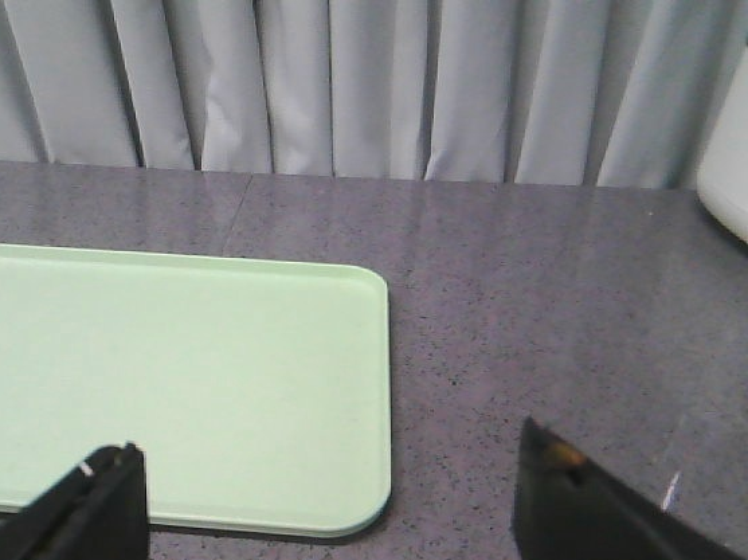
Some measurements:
the light-green tray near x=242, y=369 left-right relation to gripper: left
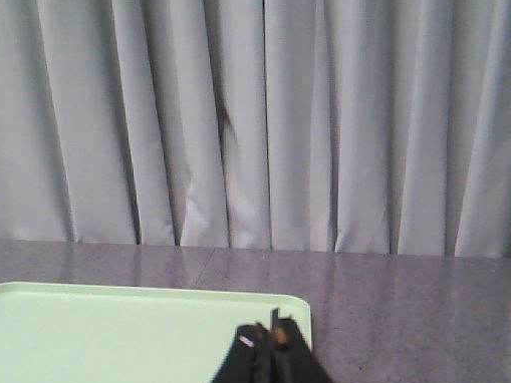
the light-green tray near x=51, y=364 left-right relation to gripper: left
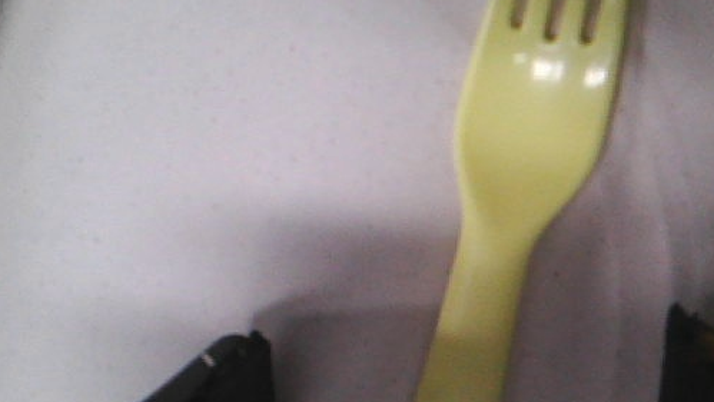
the fork left-right relation to gripper: right
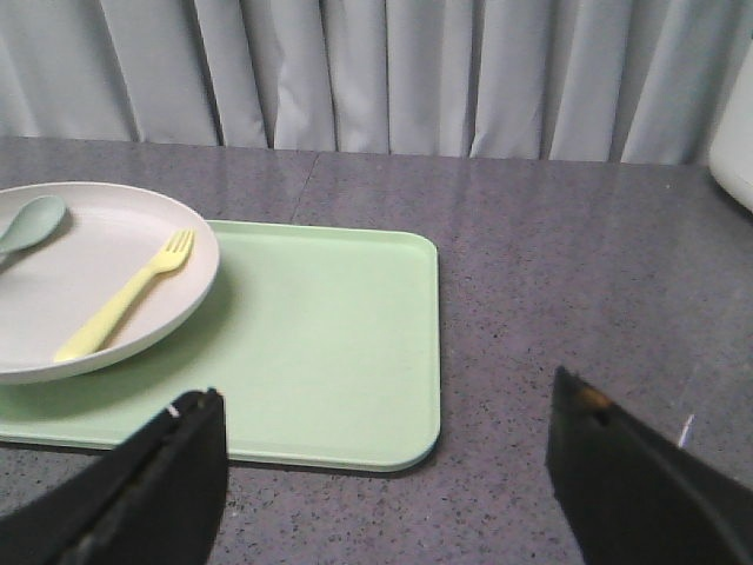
the fork left-right relation to gripper: left
